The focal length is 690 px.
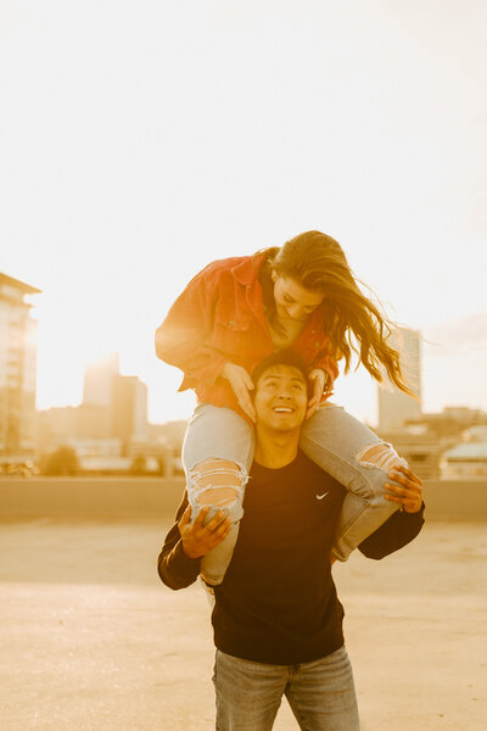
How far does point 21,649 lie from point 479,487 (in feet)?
32.5

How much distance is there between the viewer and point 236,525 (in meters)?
1.81

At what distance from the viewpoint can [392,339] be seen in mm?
2236

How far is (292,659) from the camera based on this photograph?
178 centimetres

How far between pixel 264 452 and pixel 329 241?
648mm

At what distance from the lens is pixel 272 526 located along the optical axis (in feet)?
6.16

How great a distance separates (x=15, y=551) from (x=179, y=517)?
309 inches

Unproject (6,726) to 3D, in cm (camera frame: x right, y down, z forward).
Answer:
(-109, 166, 317)

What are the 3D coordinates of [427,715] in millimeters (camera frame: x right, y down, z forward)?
(891, 1691, 3326)

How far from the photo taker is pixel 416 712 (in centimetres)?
337

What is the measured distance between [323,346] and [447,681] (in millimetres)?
2544

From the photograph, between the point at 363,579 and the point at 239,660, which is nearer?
the point at 239,660

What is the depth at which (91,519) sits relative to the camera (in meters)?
12.9

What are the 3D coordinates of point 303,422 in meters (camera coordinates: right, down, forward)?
(0.18, 0.17, 2.08)

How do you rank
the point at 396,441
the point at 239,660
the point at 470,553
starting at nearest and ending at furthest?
the point at 239,660 < the point at 470,553 < the point at 396,441

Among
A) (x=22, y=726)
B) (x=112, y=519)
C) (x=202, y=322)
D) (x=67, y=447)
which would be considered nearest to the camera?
(x=202, y=322)

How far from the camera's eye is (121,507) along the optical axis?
44.3 ft

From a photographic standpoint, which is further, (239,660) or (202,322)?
(202,322)

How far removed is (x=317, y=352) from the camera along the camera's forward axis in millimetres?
2197

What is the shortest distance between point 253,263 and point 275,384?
44 cm

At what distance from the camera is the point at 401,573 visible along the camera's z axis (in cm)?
716

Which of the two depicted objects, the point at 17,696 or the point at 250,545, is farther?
the point at 17,696

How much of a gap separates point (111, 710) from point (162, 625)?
170 cm
